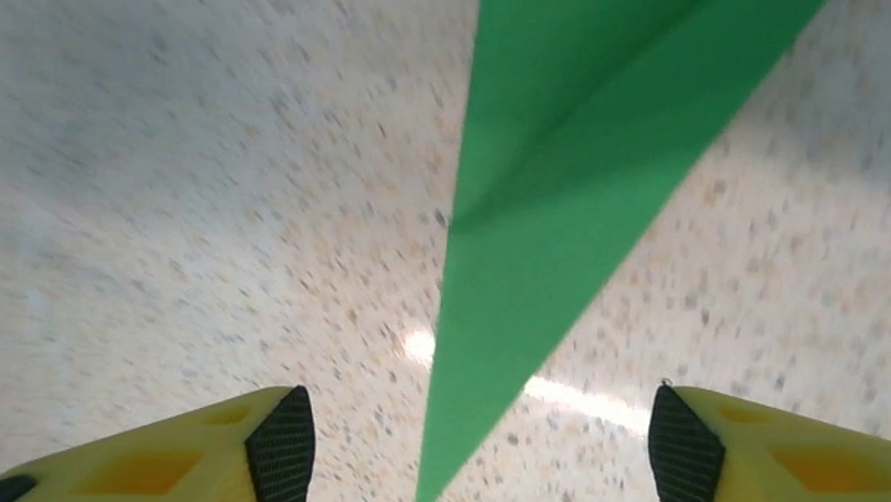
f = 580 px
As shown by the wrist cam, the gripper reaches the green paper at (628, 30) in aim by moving up.
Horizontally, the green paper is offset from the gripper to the right.
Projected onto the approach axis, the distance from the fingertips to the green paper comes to nine centimetres.
